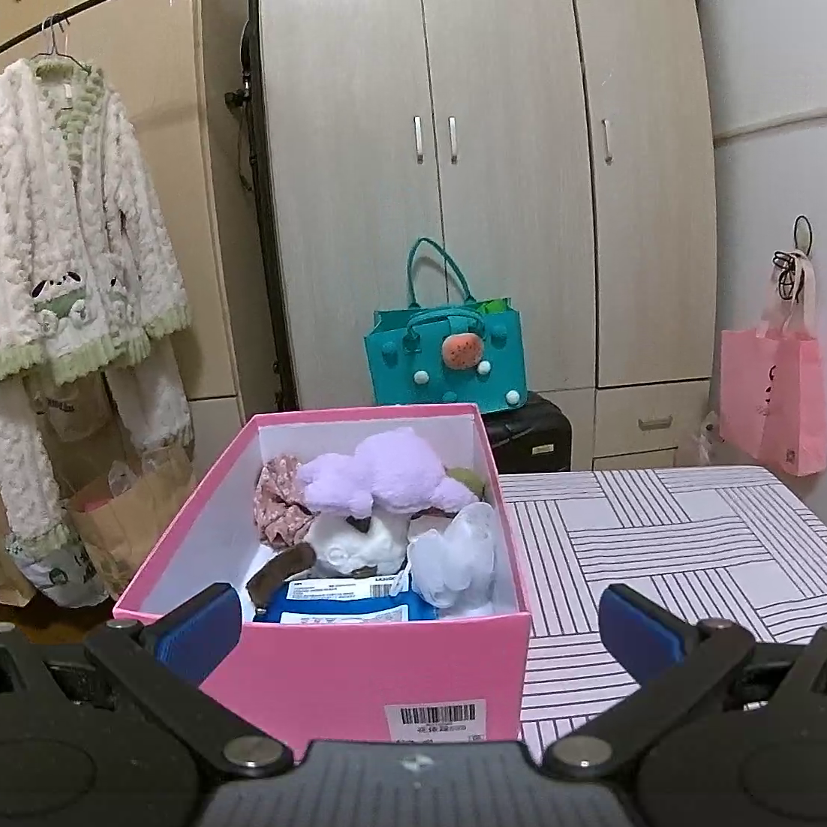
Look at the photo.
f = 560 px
The distance of the lilac plush toy @ <392, 470> from the teal bag @ <438, 355> is about 68.1 cm.
Measured along its longest side, the lilac plush toy @ <392, 470> is about 10.3 cm.
The pink paper bag @ <772, 379> and the black suitcase @ <530, 440> are 52.6 cm apart.
The range from the camera to the teal bag @ <438, 355> is 103.5 cm.
